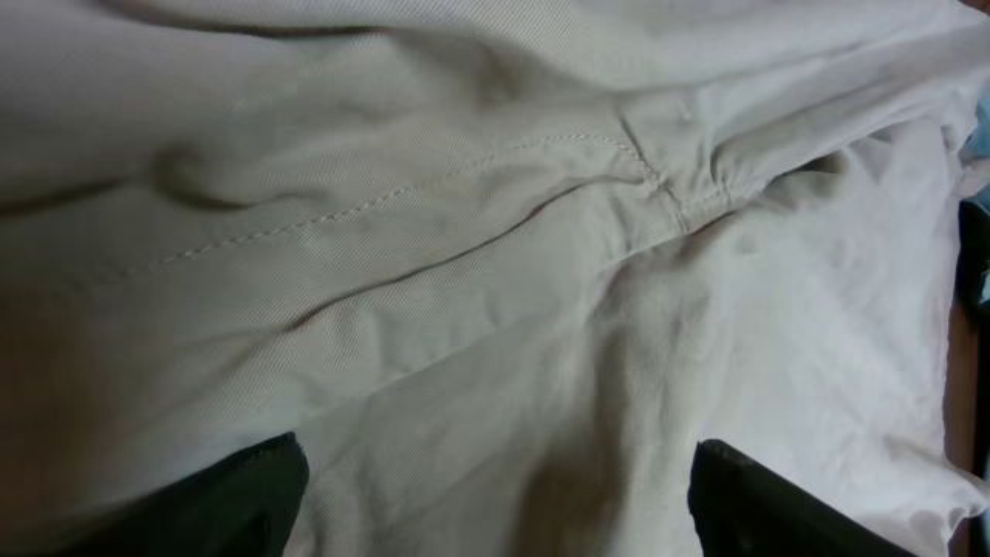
To center the pale cloth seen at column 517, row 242 on the tool axis, the gripper moves 0.01 meters right and 0.03 meters up.
